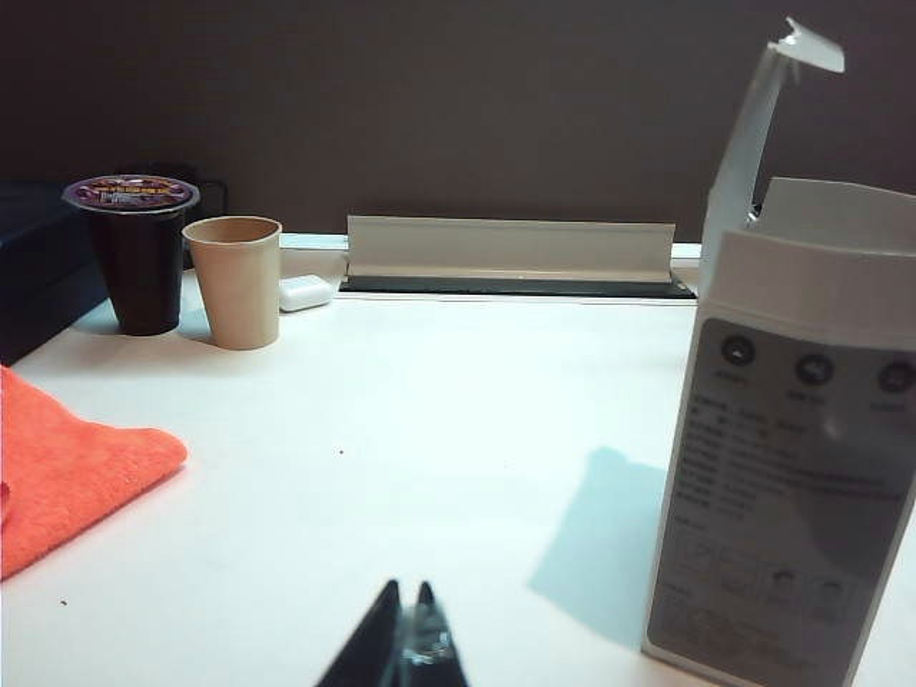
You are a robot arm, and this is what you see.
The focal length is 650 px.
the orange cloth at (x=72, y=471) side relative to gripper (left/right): left
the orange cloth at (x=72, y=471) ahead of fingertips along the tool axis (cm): 21.4
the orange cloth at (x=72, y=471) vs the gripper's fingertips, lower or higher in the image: higher
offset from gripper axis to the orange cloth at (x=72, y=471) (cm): 21.2 left, then 15.6 down
